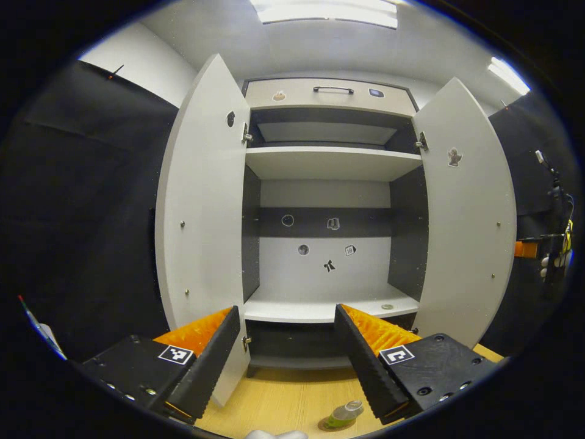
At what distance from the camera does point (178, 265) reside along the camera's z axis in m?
0.19

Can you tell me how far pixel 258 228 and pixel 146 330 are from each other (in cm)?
81.6

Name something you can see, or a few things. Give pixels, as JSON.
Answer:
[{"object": "bottle", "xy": [344, 414]}]

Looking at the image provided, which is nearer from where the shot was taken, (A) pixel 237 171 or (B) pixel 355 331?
(B) pixel 355 331

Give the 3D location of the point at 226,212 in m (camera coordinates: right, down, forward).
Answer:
(-0.118, -0.014, 0.337)

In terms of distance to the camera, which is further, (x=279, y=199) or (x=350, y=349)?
(x=279, y=199)

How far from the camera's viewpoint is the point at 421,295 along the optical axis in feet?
1.33

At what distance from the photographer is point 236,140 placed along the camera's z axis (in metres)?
0.37

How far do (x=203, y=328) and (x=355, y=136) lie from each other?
2.298ft

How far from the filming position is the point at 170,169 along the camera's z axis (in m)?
0.18

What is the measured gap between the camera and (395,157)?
1.363 feet

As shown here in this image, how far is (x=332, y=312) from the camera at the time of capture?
454mm

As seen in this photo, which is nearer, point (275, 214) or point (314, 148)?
point (314, 148)

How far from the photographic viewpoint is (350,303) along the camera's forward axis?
507mm

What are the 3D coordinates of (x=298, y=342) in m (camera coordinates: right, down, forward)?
(0.020, 0.471, 0.549)

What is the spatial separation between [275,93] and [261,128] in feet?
0.48

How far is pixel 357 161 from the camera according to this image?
47.0cm

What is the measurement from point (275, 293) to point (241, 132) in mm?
542
